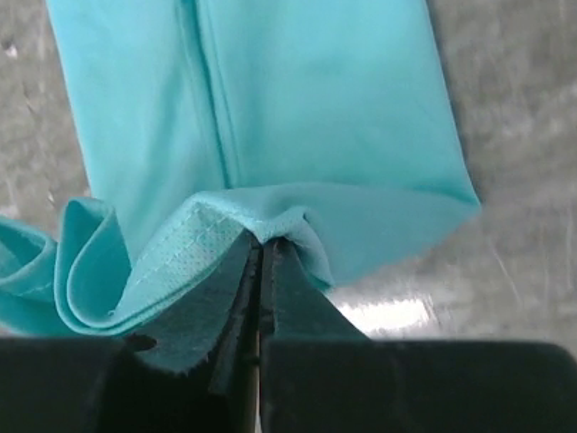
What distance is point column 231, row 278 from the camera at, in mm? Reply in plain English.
The depth of point column 231, row 278 is 106 millimetres.

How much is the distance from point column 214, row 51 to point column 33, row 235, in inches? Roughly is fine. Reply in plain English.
The Euclidean distance from point column 214, row 51 to point column 33, row 235 measures 6 inches.

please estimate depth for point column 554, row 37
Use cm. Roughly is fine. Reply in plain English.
Along the camera's viewing axis, point column 554, row 37 is 25 centimetres out.

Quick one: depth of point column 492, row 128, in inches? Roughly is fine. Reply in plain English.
Point column 492, row 128 has a depth from the camera of 10 inches.

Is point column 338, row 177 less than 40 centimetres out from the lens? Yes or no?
yes

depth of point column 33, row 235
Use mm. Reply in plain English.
The estimated depth of point column 33, row 235 from the camera is 212 millimetres.

